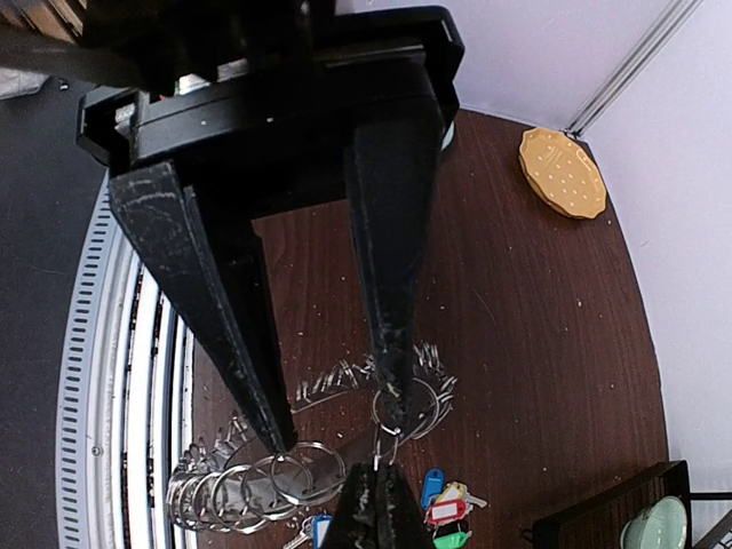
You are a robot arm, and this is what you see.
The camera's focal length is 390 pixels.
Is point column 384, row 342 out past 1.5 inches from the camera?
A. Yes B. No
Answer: A
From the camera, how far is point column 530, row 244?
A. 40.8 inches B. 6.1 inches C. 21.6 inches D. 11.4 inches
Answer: C
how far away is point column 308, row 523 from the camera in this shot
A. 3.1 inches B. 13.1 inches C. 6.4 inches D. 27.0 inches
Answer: B
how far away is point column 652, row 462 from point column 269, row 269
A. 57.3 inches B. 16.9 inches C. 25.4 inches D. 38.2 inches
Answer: C
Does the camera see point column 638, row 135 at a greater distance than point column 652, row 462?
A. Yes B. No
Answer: A
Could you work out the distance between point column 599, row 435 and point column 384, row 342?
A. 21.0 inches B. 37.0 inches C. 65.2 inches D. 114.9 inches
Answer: A
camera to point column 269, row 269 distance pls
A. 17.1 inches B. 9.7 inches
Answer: A
